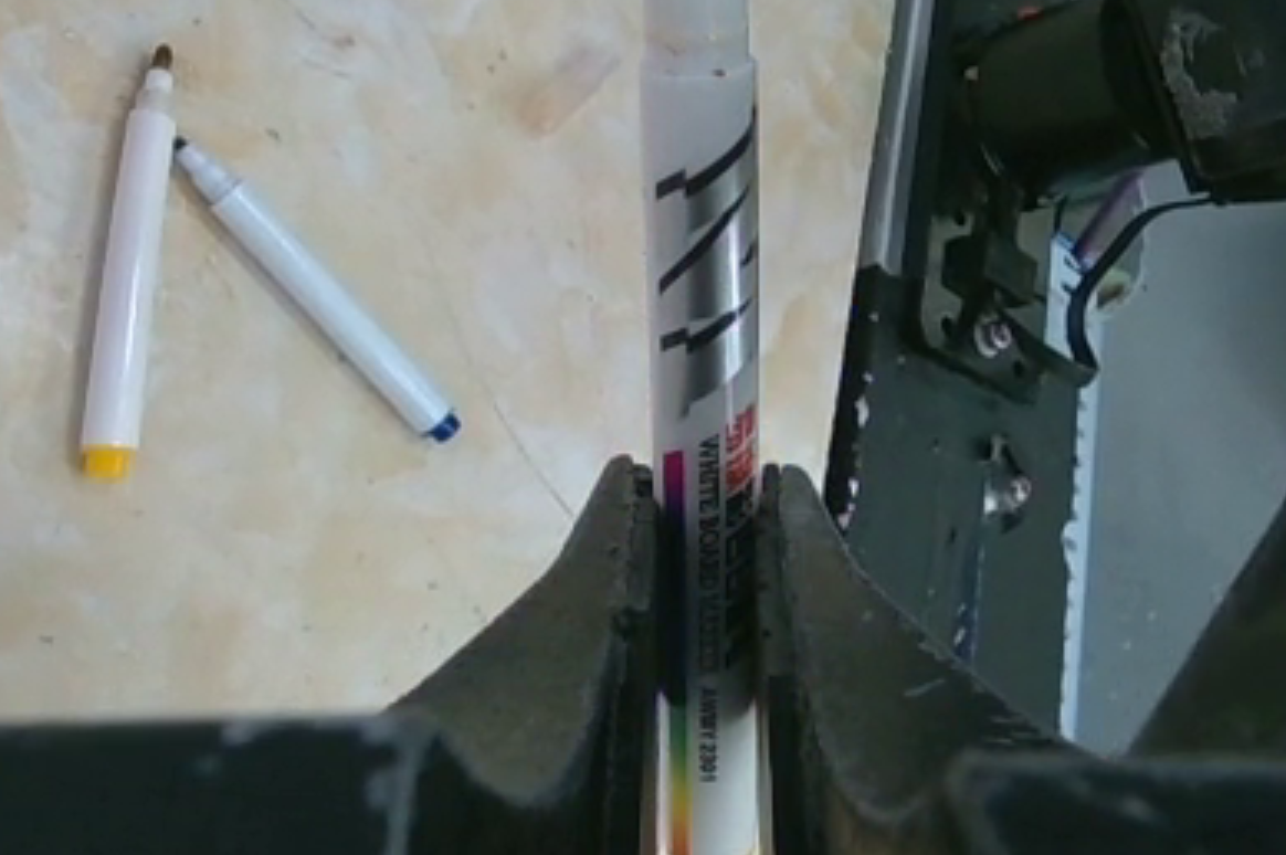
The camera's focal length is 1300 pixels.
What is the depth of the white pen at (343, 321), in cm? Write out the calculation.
Actual span ≈ 8.4 cm
Opposite edges: (177, 144), (452, 437)
Span in pixels = sqrt((452 - 177)^2 + (437 - 144)^2) = 402 px
Distance from the camera = focal length * actual span / span in pixels = 1300 * 8.4 / 402 = 27.2 cm
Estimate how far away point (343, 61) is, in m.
0.29
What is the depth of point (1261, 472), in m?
0.59
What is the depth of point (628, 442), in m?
0.34
